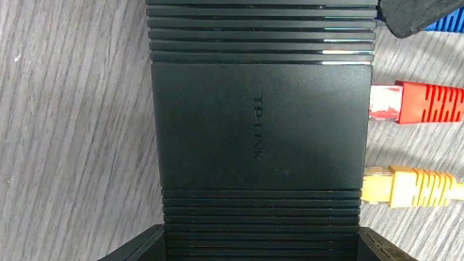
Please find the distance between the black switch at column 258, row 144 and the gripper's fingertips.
about 3.9 centimeters
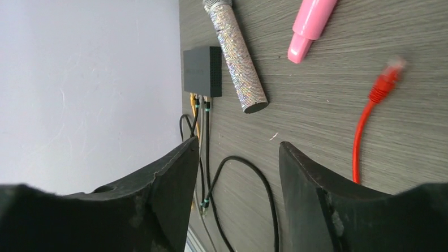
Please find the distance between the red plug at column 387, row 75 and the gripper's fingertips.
about 15.6 centimeters
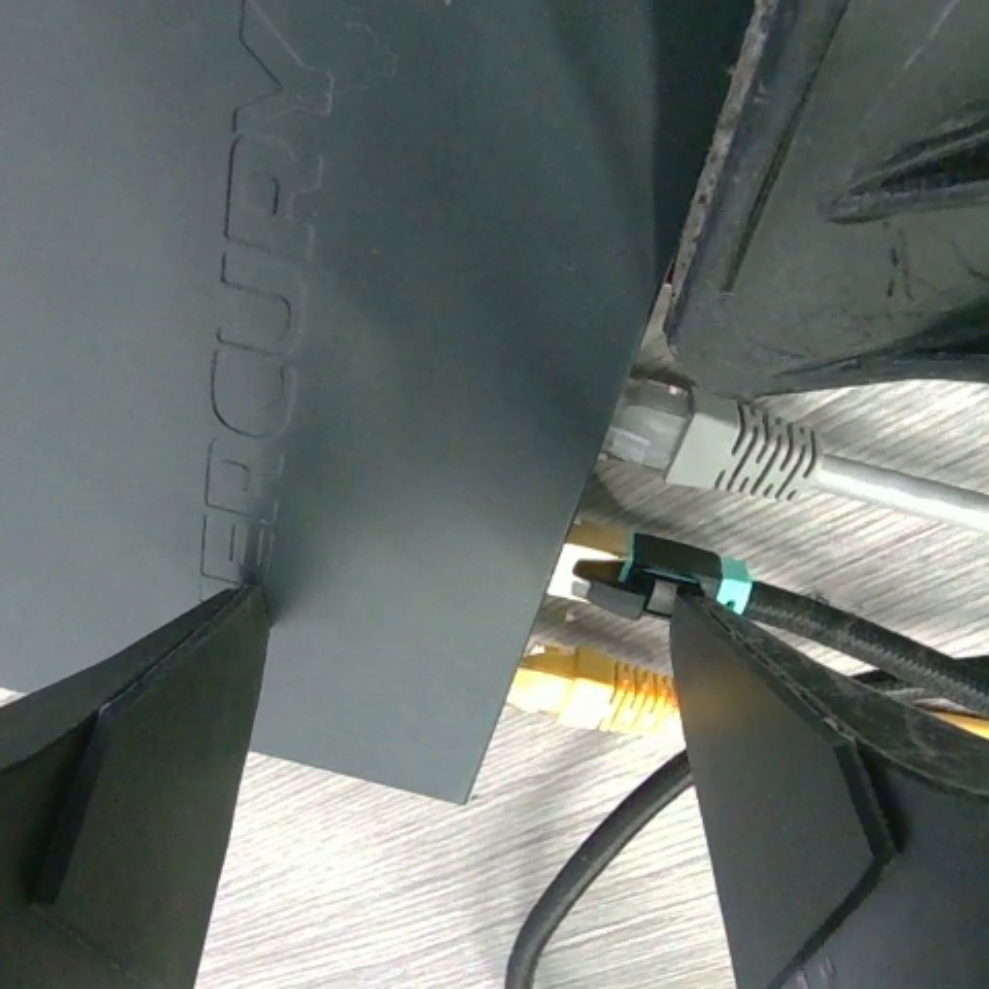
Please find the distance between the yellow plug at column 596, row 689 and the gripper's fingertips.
about 3.5 centimeters
